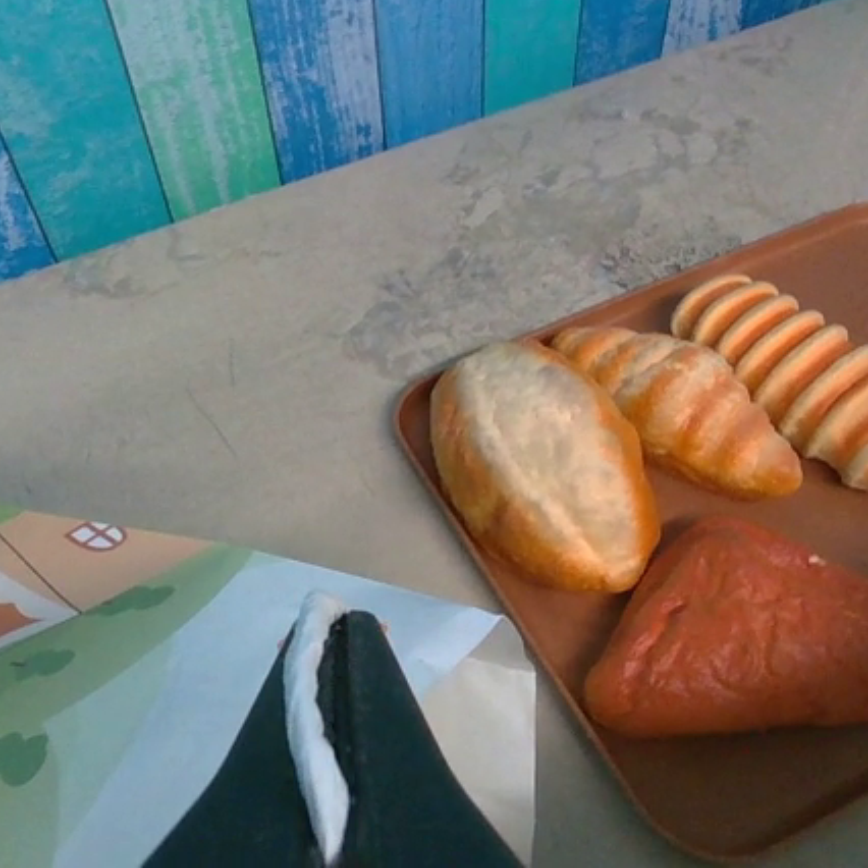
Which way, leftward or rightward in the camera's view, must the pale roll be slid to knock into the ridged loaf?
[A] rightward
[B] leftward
[A] rightward

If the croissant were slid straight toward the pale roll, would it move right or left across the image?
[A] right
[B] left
[B] left

